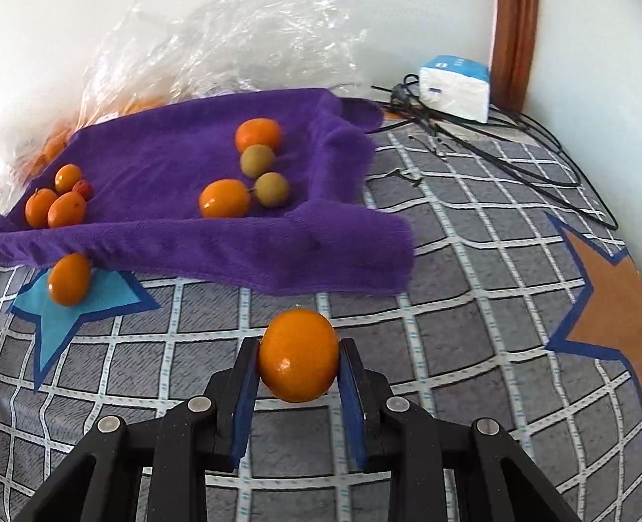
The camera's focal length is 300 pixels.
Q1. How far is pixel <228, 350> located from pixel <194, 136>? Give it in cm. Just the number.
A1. 25.0

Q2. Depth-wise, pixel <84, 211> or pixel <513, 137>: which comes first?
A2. pixel <84, 211>

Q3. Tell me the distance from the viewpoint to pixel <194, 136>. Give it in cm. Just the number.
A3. 29.1

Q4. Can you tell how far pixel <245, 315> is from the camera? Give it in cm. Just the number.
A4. 15.9

